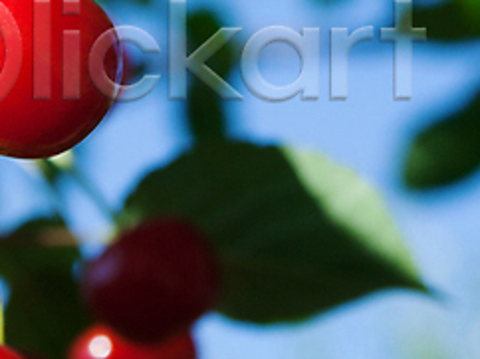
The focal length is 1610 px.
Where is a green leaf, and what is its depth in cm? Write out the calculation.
Position in the image: (280, 229)
Opposite edges: (145, 177), (423, 288)
Span in the image = sqrt((423 - 145)**2 + (288 - 177)**2) = 299 px
Actual span ~ 4.5 cm
Depth = focal length * actual span / span in the image = 1610 * 4.5 / 299 = 24.2 cm
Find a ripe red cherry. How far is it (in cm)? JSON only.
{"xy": [14, 64], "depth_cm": 15.0}
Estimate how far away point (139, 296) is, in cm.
23.1
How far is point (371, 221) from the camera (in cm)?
23.0
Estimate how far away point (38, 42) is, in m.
0.150
